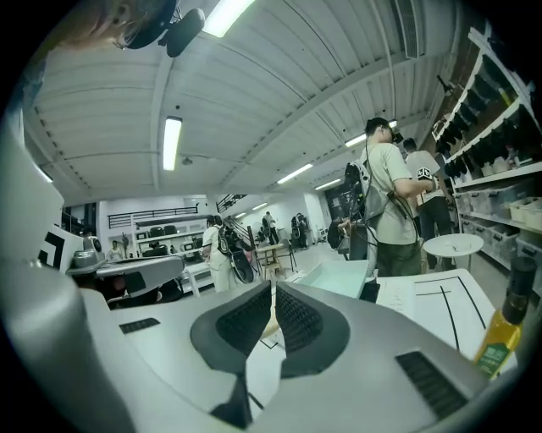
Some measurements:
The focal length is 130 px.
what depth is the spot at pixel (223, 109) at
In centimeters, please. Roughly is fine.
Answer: Estimated at 162 centimeters.
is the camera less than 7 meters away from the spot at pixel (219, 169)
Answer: Yep
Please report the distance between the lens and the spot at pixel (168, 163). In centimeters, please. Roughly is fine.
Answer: Looks like 189 centimeters.
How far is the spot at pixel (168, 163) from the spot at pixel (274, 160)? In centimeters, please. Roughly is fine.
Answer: About 275 centimeters.
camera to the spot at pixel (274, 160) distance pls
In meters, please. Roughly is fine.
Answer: Its depth is about 3.64 meters.
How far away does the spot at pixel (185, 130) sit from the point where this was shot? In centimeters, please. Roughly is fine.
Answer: Maybe 176 centimeters.
